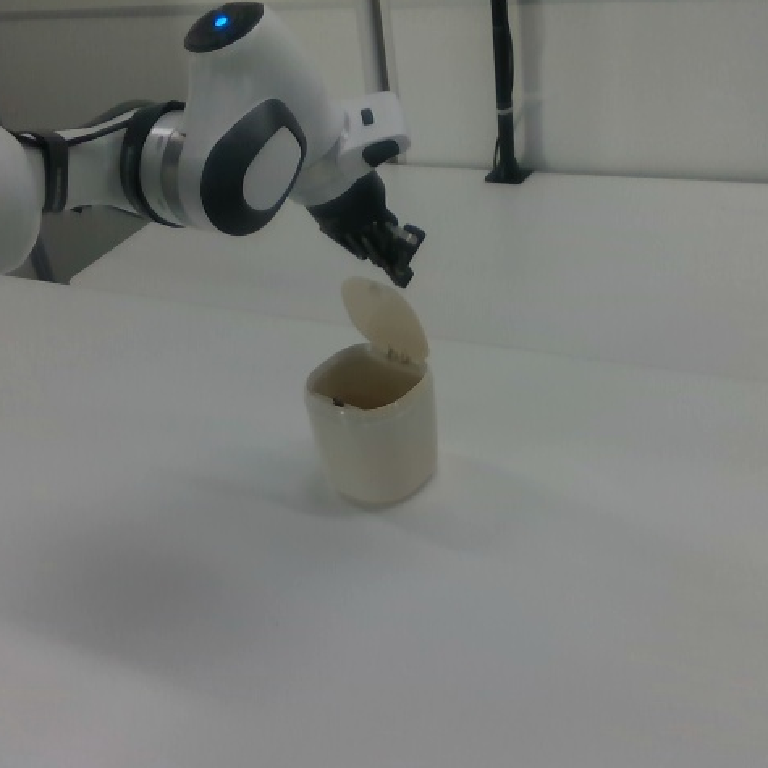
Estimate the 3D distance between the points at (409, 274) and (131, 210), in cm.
31.5
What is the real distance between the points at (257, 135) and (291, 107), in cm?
5.2
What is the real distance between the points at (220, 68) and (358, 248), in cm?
28.1
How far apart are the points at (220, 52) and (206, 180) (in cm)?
9.8
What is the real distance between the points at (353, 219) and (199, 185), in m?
0.196
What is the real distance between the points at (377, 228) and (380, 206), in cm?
2.3
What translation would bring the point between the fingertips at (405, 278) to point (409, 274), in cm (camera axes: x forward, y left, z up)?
-1.6, -0.5, 0.3
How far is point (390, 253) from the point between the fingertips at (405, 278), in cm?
4.9
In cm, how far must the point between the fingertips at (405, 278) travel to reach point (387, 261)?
5.7
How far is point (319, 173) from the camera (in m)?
0.859
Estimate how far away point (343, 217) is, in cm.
91.4
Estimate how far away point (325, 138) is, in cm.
84.2
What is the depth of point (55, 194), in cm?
77.4
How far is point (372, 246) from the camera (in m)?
0.966
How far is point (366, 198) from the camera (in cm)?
91.1
